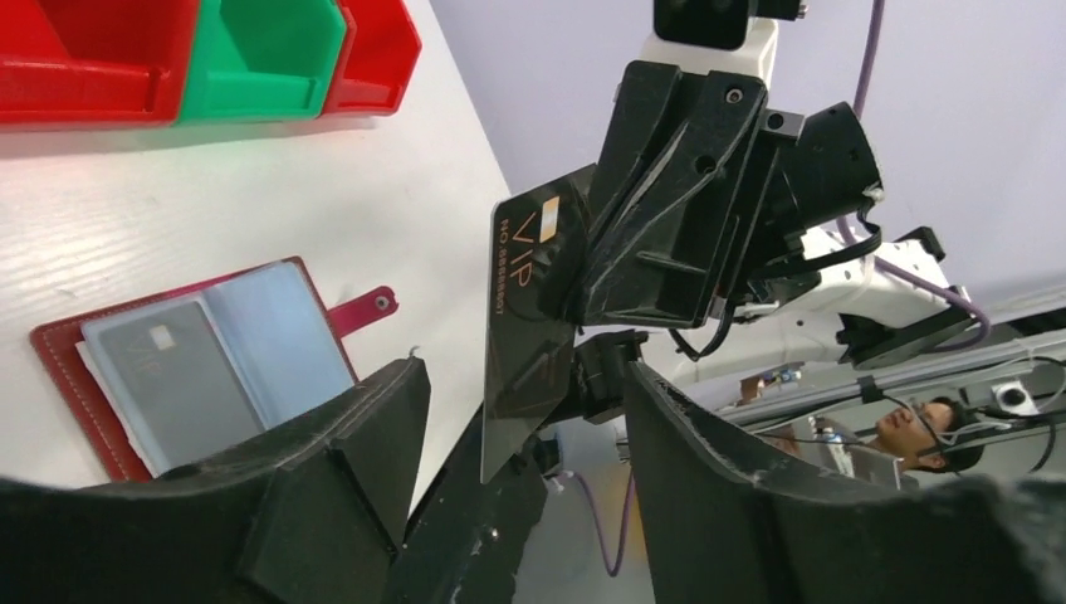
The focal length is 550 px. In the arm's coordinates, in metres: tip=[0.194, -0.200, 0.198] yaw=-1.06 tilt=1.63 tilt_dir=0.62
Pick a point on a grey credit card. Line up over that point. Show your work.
Grey credit card: at (157, 349)
Spot straight below the gripper: (523, 368)
Error right in the picture ≈ -0.016 m
Error up in the picture ≈ 0.068 m
Picture right, in the arm's axes = (cos(yaw), sin(yaw)) = (cos(-1.06), sin(-1.06)) = (0.489, -0.872)
Picture up, in the arm's axes = (-sin(yaw), cos(yaw)) = (0.872, 0.489)
Move = error right × picture right + error up × picture up = -0.016 × (0.489, -0.872) + 0.068 × (0.872, 0.489) = (0.051, 0.047) m
New position = tip + move = (0.194, -0.200) + (0.051, 0.047) = (0.245, -0.153) m
Length of the move = √(0.051² + 0.047²) = 0.069 m
Lined up to begin with (within 0.02 m)? 0.069 ≥ 0.02, so no
